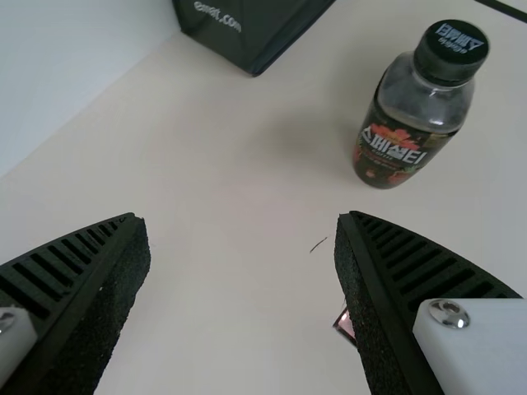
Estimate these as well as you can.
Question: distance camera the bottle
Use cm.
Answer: The depth is 23.0 centimeters.

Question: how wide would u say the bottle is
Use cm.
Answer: Just about 6.5 centimeters.

